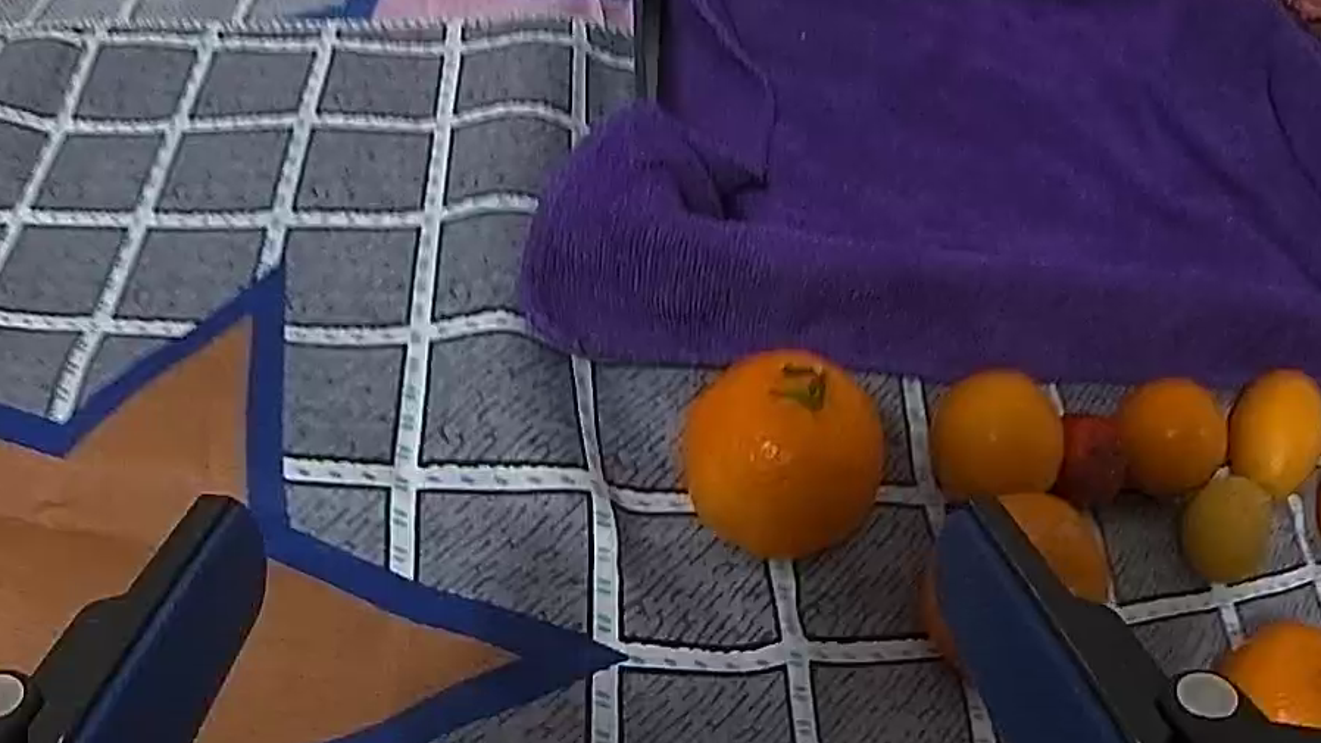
Quick check: width of the large round orange at column 783, row 443? A rough figure will do. Answer: 41 mm
How far into the scene is the large round orange at column 783, row 443, counting from the camera? A rough figure will do. Answer: 171 mm
